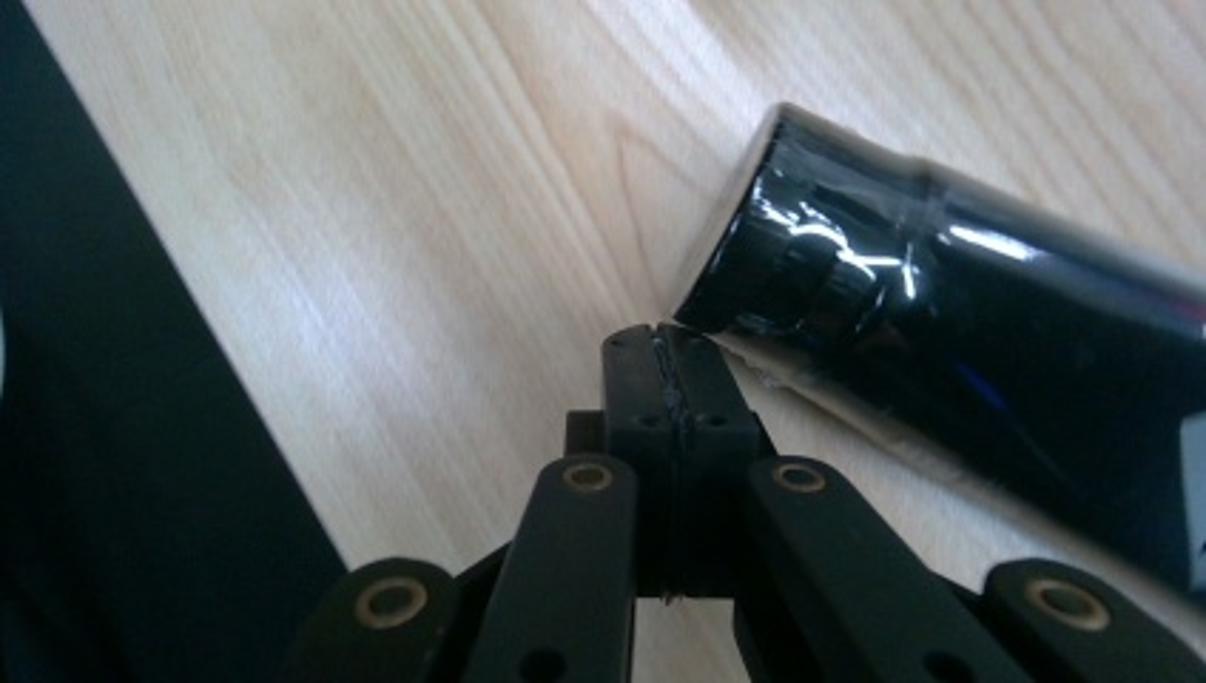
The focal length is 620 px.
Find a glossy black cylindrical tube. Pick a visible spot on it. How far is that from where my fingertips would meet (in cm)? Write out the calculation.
Where the fingertips would meet: at (650, 377), depth ≈ 11.2 cm
Glossy black cylindrical tube: at (922, 303), depth ≈ 9.6 cm
Forward = object depth − fingertip depth = 9.6 − 11.2 = -1.6 cm
Right of the fingertips ≈ 4.1 cm
Down from the fingertips ≈ -1.2 cm
Straight-line distance = √(forward² + right² + down²) = √((-1.6)² + 4.1² + (-1.2)²) = 4.6 cm
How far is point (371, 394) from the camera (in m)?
0.14
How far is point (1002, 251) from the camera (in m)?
0.09
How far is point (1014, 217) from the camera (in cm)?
9.7
